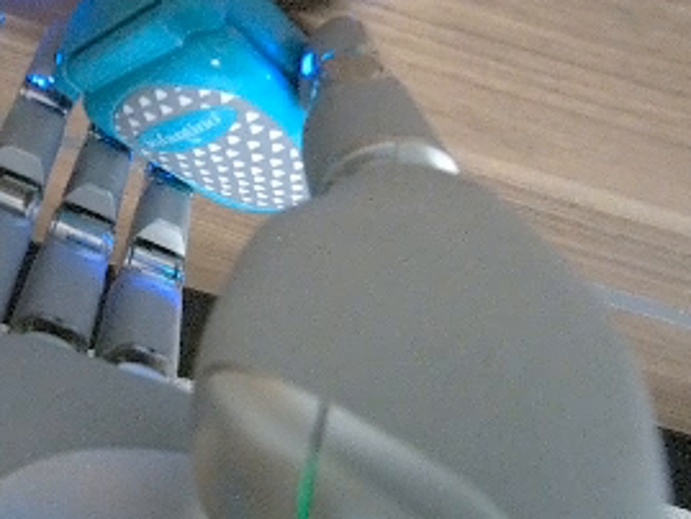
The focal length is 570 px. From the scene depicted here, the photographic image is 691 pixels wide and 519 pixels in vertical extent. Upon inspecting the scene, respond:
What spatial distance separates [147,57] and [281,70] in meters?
0.028

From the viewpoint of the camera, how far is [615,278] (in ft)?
0.998

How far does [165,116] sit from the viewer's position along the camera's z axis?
11.8 cm

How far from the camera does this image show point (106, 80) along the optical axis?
0.373 feet

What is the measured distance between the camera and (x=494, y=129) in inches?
7.84

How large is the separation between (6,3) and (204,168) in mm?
94

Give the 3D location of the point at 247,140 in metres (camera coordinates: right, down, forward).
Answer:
(-0.021, -0.024, 0.125)

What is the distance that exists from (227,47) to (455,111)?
0.099 m

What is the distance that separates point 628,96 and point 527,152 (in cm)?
3.7

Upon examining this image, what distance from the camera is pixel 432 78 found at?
176 millimetres

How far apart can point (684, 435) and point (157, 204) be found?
0.571 metres

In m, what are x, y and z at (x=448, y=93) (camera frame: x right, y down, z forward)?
(0.027, -0.045, 0.183)

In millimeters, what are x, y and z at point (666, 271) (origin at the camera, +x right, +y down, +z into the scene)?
(119, 2, 287)

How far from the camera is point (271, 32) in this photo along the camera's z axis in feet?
0.384

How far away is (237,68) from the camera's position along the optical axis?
0.359 feet

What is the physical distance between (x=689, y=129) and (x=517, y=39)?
5.8 centimetres

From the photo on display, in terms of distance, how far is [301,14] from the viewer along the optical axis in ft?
0.504

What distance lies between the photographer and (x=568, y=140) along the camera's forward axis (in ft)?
0.658
